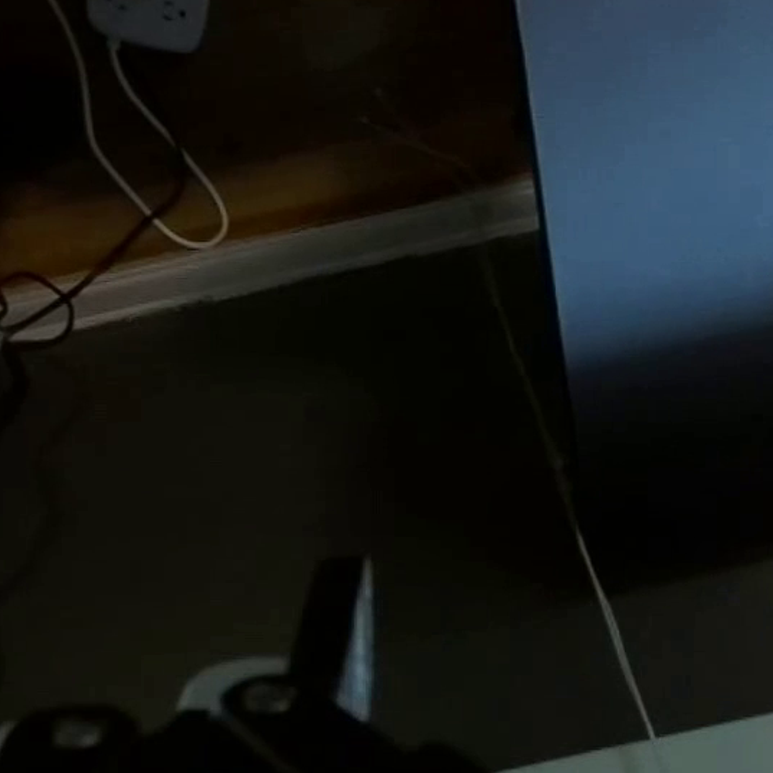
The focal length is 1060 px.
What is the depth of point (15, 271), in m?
1.048
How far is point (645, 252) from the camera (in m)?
0.414
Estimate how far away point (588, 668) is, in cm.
46.3
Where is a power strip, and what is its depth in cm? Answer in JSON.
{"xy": [143, 20], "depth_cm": 92.0}
